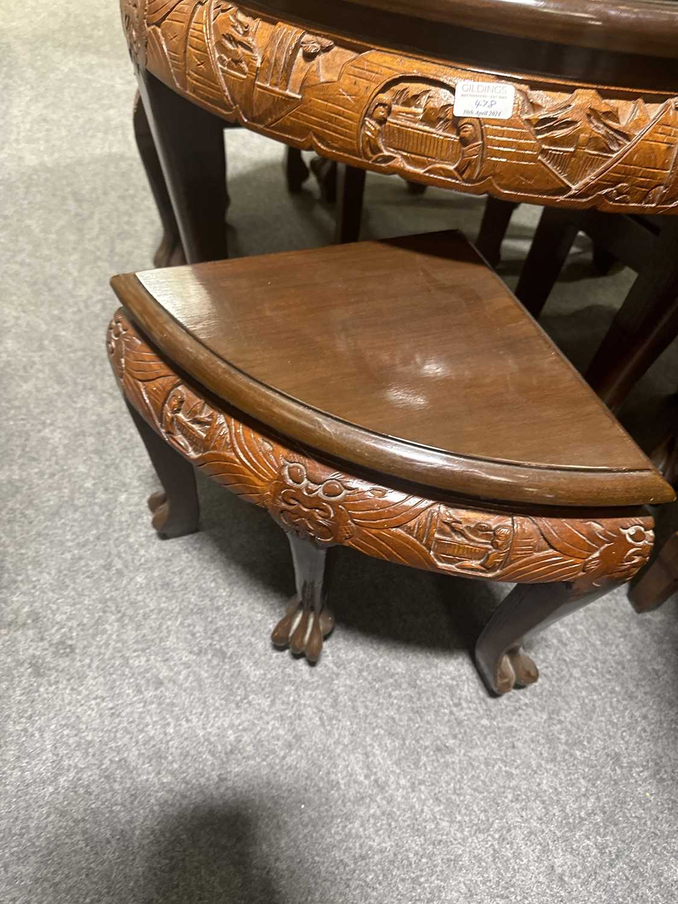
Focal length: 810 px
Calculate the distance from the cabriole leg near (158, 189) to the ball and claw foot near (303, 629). Roughly 61.0 cm.
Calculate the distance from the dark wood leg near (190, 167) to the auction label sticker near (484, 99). Roughly 35.3 cm.
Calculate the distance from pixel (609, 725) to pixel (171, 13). Roughly 76.7 cm.
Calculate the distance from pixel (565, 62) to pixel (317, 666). Roughly 58.0 cm.
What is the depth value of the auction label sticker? Roughly 58.4 cm.
